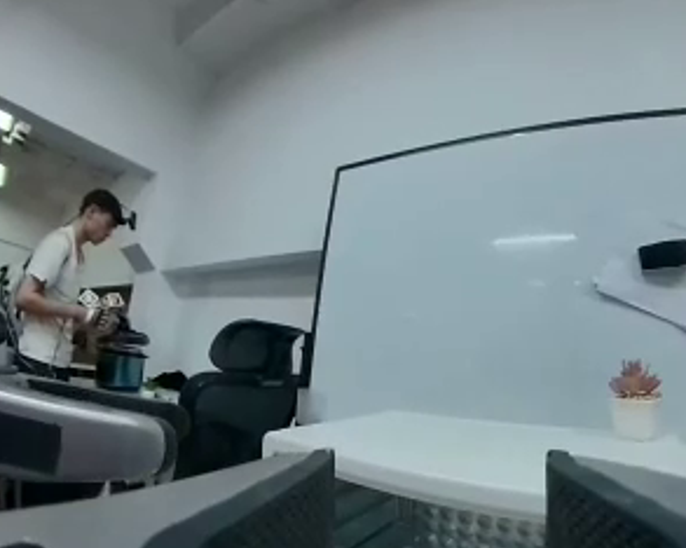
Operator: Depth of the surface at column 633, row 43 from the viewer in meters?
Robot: 0.774 m
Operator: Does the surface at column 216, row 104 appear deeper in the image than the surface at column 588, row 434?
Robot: Yes
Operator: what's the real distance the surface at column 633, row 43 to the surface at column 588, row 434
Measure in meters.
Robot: 1.238 m
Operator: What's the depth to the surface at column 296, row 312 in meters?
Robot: 1.582 m
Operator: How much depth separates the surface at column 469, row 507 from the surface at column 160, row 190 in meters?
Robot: 2.116 m
